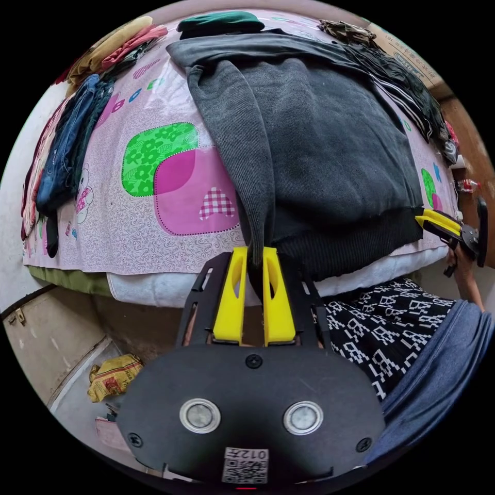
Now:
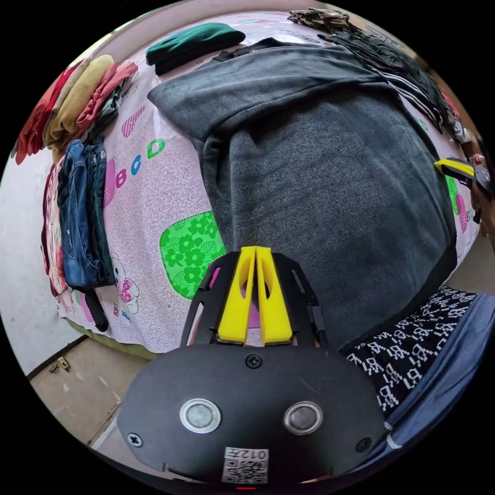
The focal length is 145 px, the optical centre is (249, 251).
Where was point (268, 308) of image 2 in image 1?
moved
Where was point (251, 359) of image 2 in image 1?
on the gripper
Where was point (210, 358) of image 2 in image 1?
on the gripper
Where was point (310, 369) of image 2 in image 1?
on the gripper
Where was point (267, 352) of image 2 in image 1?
on the gripper
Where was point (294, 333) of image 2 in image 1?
on the gripper
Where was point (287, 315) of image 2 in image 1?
on the gripper
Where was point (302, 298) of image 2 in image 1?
on the gripper
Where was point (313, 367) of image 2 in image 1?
on the gripper
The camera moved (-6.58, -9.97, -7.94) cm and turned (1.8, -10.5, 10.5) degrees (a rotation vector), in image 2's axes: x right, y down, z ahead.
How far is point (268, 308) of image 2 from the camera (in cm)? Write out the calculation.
Match in image 1: it moved, so can't triangulate
Depth by eye ≈ 7.5 cm
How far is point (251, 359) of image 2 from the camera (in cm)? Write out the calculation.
Match in image 1: it moves with the camera, so can't triangulate
Depth by eye ≈ 4.9 cm
